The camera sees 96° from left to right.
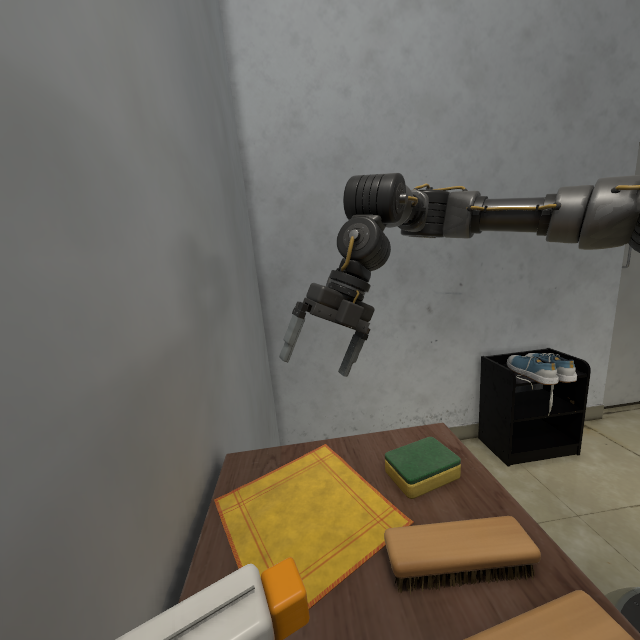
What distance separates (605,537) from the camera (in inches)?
43.76

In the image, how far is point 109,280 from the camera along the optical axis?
0.883 feet

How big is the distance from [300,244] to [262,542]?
122.9 cm

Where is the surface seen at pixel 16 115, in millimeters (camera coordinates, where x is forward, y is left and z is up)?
(191, 201, 136)

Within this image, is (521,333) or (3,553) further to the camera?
(521,333)

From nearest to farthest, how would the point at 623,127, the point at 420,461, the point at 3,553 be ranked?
the point at 3,553, the point at 420,461, the point at 623,127

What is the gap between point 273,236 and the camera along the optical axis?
1383 millimetres

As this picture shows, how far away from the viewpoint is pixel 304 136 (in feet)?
4.281

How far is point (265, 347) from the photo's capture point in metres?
1.443

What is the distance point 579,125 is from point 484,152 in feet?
1.644

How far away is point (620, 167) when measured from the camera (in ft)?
4.876

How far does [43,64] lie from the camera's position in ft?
0.718

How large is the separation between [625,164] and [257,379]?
2.120 m

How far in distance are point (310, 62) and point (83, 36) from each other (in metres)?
1.305

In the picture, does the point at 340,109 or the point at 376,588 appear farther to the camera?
the point at 340,109

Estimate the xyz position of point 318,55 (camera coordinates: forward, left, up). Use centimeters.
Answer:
(124.4, 0.6, 114.3)

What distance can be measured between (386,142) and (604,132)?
1121 mm

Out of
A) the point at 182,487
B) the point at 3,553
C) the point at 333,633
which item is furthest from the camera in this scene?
the point at 182,487

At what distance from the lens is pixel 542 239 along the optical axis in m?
1.525

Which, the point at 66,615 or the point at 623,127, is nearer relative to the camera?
the point at 66,615

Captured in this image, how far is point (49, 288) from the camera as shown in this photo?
0.662 feet

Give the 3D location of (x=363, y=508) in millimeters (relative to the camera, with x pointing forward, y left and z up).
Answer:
(390, -59, -255)

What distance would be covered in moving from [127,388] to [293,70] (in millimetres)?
1502
